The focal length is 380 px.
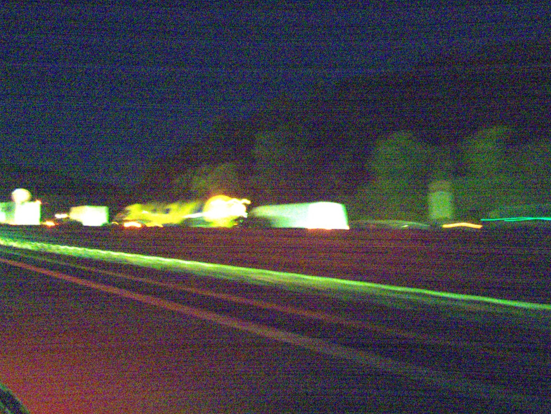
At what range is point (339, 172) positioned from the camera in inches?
2620

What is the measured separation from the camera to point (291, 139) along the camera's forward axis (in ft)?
256

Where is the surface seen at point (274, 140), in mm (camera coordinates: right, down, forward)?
(22, -12233, 71459)

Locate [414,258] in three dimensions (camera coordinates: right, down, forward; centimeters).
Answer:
(185, 67, 487)

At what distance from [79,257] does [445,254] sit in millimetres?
13337

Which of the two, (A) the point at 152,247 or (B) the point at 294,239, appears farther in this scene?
(A) the point at 152,247

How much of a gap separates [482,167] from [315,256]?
84.0 ft

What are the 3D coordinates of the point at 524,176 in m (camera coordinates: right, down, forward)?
(17.96, -2.13, 25.84)

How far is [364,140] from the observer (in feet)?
216

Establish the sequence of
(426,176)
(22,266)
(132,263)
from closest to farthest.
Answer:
1. (132,263)
2. (22,266)
3. (426,176)

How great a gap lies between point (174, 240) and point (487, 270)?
22.6 ft

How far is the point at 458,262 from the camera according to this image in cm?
446

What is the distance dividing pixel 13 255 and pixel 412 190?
2755 centimetres

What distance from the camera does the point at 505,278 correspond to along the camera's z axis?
4135 mm

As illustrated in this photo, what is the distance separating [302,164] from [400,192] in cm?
4186

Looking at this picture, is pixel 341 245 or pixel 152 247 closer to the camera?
pixel 341 245

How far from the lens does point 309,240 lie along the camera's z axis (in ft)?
20.1

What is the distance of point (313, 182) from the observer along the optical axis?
70935 millimetres

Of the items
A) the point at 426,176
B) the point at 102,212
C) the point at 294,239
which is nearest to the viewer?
the point at 294,239

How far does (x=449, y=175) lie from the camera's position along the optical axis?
98.3 ft

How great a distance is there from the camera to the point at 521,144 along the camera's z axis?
2597cm

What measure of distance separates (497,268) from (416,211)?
28291mm

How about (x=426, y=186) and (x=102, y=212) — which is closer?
(x=426, y=186)
